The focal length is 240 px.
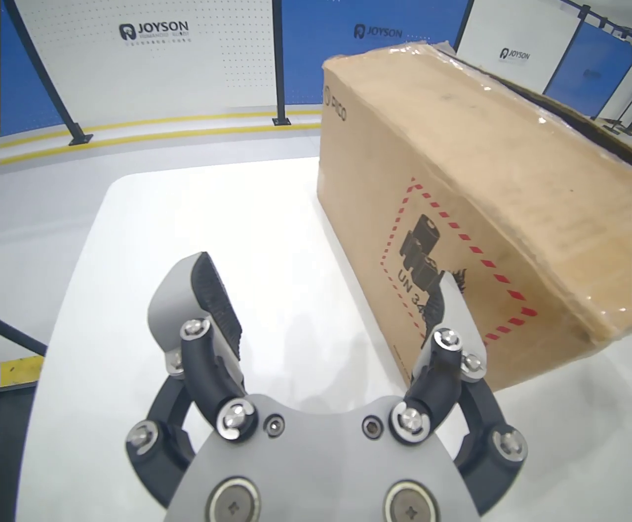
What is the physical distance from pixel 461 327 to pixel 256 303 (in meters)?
0.200

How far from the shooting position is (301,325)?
9.27 inches

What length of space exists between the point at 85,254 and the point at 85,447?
0.203 metres

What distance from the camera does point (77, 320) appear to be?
21.2cm

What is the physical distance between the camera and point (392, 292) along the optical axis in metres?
0.199

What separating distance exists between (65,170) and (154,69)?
865mm

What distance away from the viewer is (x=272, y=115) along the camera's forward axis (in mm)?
1924

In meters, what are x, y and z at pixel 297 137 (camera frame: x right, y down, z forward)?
(-0.185, -0.975, 1.827)

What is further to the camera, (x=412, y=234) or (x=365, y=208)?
(x=365, y=208)

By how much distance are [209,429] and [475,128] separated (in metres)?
0.284

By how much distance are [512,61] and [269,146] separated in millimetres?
2417

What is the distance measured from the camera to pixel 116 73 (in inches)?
55.77

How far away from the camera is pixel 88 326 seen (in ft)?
0.692

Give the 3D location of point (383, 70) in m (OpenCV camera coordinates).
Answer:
(0.054, -0.166, 0.198)

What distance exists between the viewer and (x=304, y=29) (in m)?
1.531

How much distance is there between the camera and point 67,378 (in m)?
0.182

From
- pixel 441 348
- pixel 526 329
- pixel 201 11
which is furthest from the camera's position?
pixel 201 11

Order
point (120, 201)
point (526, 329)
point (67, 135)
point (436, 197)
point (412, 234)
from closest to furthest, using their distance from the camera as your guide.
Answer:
point (526, 329) → point (436, 197) → point (412, 234) → point (120, 201) → point (67, 135)

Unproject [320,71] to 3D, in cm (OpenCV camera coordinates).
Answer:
(-1.0, -146.0, 176.2)

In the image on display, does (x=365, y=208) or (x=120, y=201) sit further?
(x=120, y=201)

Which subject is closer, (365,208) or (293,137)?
(365,208)

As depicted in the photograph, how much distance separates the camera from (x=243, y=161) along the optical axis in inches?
61.10

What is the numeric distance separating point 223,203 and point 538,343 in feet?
1.169
